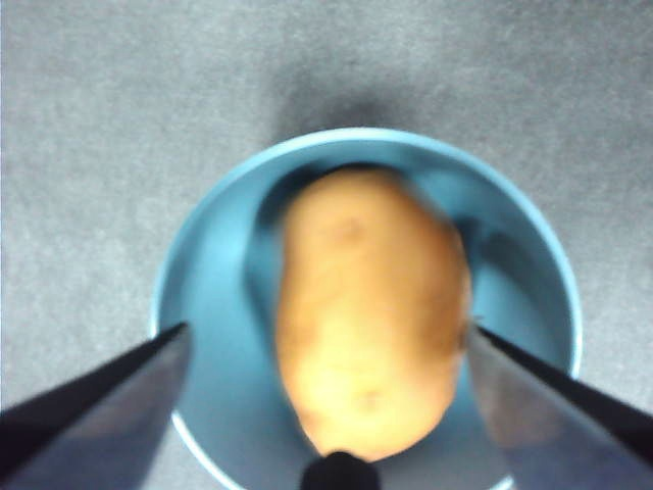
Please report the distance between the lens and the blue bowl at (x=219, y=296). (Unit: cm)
I'd estimate 15.8 cm.
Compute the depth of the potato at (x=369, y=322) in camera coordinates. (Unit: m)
About 0.122 m.
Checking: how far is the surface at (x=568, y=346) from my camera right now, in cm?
The surface at (x=568, y=346) sits about 13.0 cm away.
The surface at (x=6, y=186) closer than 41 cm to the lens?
yes
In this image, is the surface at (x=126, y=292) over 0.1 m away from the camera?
yes
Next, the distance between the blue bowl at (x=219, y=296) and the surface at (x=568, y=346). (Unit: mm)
Just about 110 mm.
